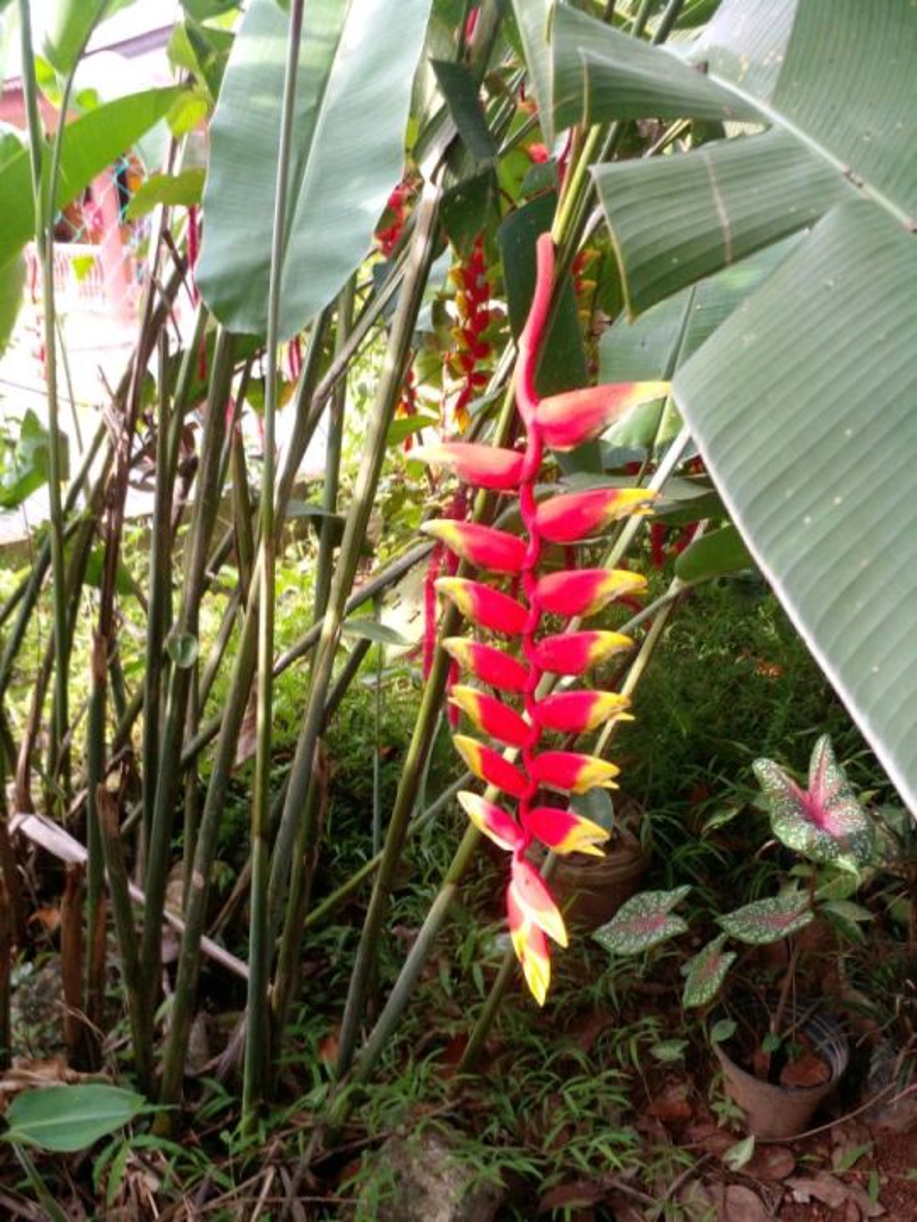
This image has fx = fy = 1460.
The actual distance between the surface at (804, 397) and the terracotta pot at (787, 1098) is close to 1.33 meters.
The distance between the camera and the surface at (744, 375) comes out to 0.74 meters.
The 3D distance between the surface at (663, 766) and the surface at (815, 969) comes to 0.41 meters.
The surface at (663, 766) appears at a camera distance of 2.35 meters.
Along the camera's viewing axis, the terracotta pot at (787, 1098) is 1.82 meters out.
